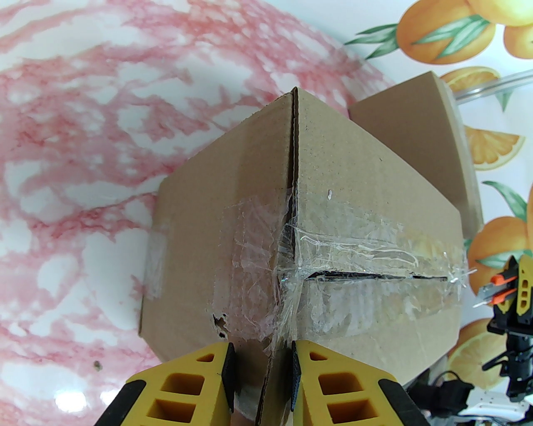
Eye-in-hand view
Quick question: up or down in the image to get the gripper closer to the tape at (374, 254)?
up

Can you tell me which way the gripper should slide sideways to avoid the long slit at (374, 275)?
left

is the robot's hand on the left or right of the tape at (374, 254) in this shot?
left

